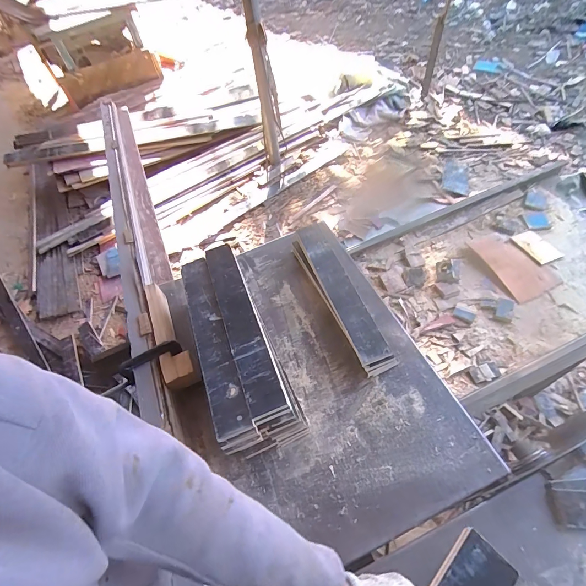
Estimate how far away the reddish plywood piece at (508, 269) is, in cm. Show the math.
Edge pixels: (482, 236), (541, 295)
Real span ≈ 22.2 cm
Span in pixels = √((541 − 482)² + (295 − 236)²) = 83 px
Focal length ≈ 340 px
Depth = focal length × real span / span in pixels = 340 × 22.2 / 83 = 90.9 cm
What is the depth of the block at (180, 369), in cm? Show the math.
Edge pixels: (168, 353), (177, 389)
Real span ≈ 8.0 cm
Span in pixels = √((177 − 168)² + (389 − 353)²) = 37 px
Depth = focal length × real span / span in pixels = 340 × 8.0 / 37 = 73.5 cm
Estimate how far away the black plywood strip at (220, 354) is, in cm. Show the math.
Edge pixels: (185, 265), (237, 438)
Real span ≈ 34.5 cm
Span in pixels = √((237 − 185)² + (438 − 265)²) = 181 px
Depth = focal length × real span / span in pixels = 340 × 34.5 / 181 = 64.8 cm
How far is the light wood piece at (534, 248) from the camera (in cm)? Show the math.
Edge pixels: (510, 238), (563, 255)
Real span ≈ 15.0 cm
Span in pixels = √((563 − 510)² + (255 − 238)²) = 56 px
Depth = focal length × real span / span in pixels = 340 × 15.0 / 56 = 91.1 cm
